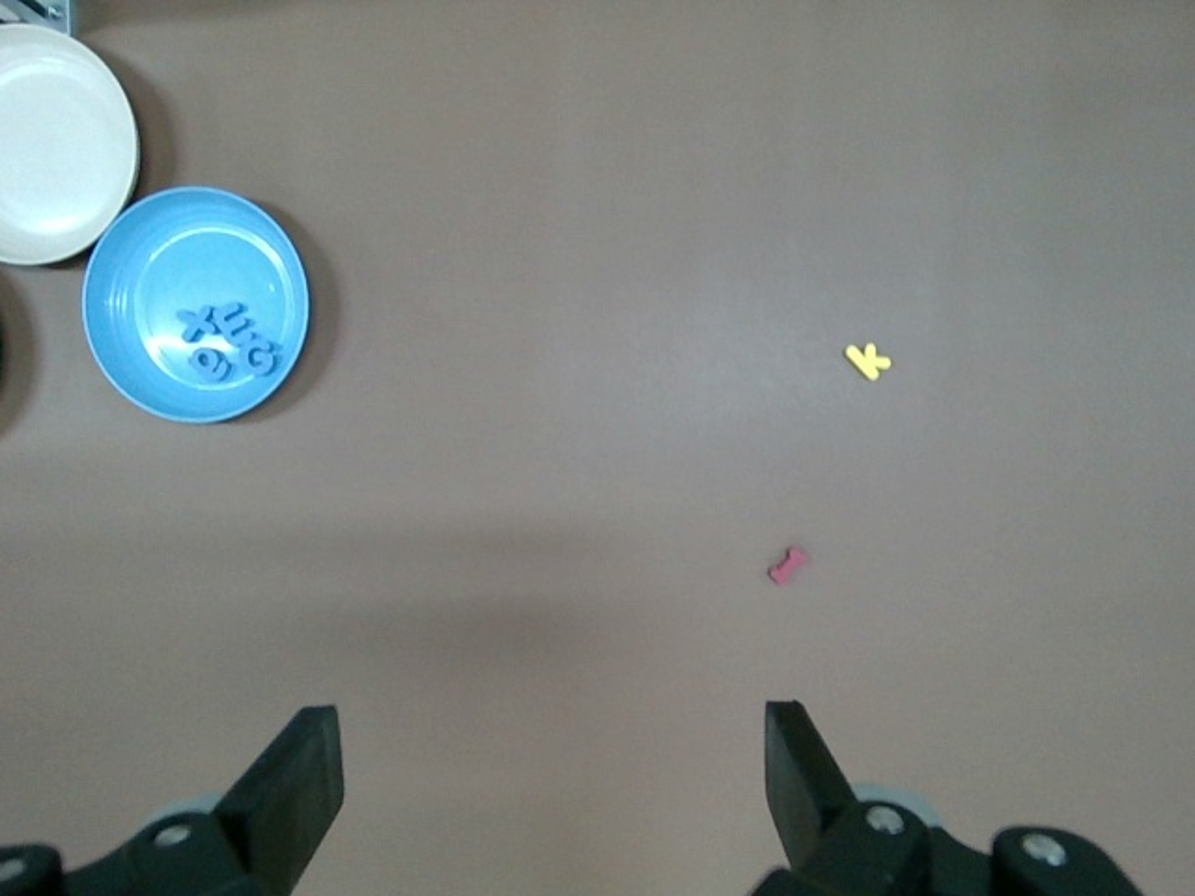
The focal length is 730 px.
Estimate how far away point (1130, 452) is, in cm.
59.1
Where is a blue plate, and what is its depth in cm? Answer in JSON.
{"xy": [196, 307], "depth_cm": 62.6}
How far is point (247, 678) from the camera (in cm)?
64.1
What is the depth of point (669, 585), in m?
0.617
